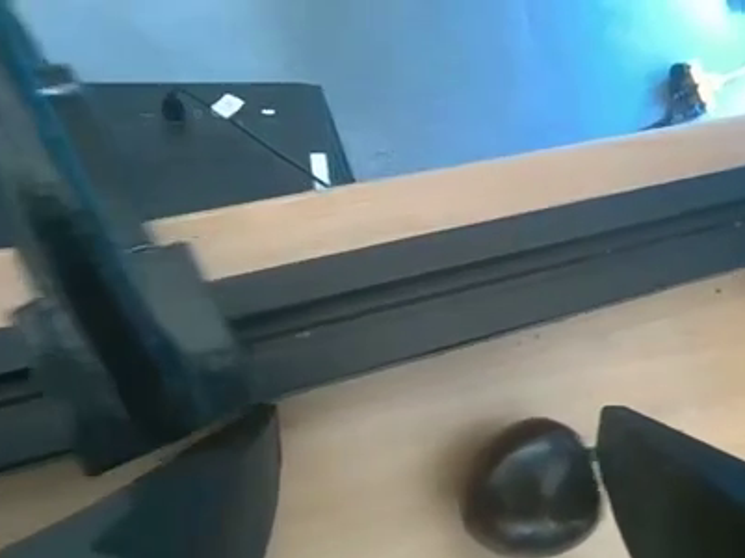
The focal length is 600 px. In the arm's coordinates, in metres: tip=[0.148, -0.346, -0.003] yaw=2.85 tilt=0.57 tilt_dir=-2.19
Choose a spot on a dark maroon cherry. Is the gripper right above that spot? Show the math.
Dark maroon cherry: pixel (534, 493)
Where the gripper would land: (441, 435)
Gap right in the image ≈ 0.011 m
Gap up in the image ≈ -0.010 m
Image right, in the arm's axes = (cos(yaw), sin(yaw)) = (cos(2.85), sin(2.85)) = (-0.958, 0.287)
Image up, in the arm's axes = (-sin(yaw), cos(yaw)) = (-0.287, -0.958)
Move = gap right * image right + gap up * image up = 0.011 * (-0.958, 0.287) + (-0.010) * (-0.287, -0.958) = (-0.008, 0.013) m
New position = tip + move = (0.148, -0.346) + (-0.008, 0.013) = (0.140, -0.333) m
Length of the move = sqrt((-0.008)^2 + 0.013^2) = 0.015 m
Lined up (within 0.02 m)? 0.015 < 0.02, so yes
